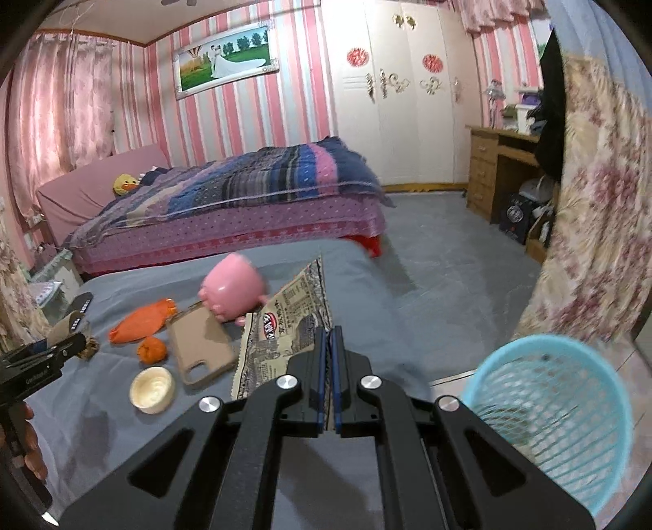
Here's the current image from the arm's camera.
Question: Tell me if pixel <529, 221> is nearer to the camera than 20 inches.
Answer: nope

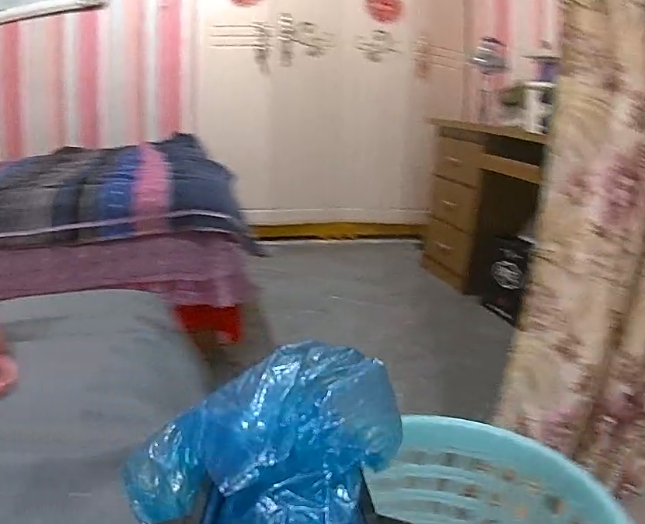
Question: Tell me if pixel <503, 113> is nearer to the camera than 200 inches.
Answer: yep

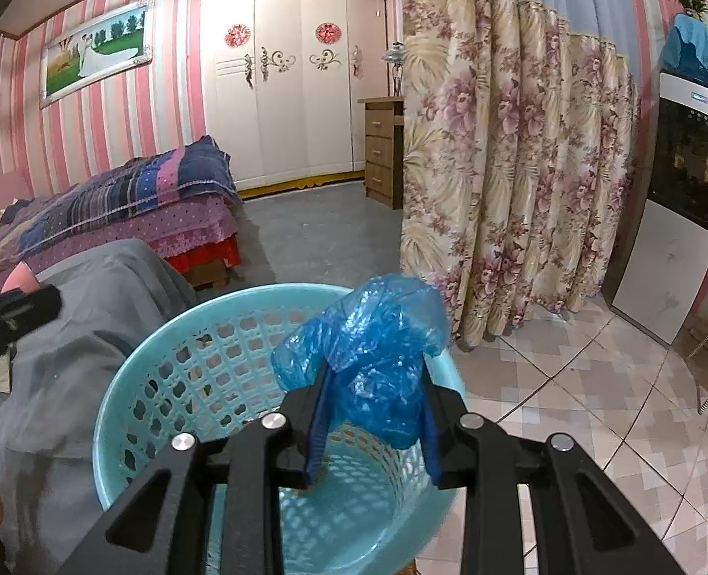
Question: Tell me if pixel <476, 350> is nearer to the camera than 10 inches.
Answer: nope

